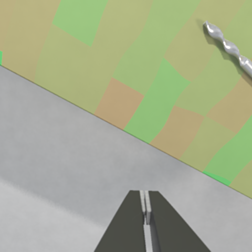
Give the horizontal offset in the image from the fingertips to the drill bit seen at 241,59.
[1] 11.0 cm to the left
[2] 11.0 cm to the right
[2] 11.0 cm to the right
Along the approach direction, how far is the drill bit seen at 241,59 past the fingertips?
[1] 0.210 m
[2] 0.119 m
[2] 0.119 m
